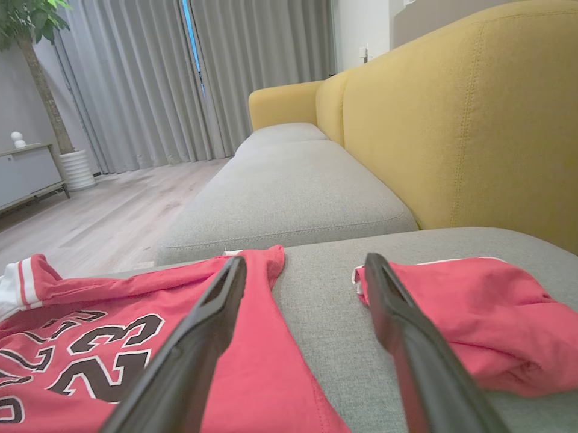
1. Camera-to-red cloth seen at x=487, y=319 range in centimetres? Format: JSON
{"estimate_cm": 17.6}
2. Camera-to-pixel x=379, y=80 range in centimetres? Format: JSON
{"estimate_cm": 87.5}
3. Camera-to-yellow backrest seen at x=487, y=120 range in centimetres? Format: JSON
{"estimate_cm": 46.4}
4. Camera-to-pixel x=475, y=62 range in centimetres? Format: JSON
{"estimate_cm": 45.7}
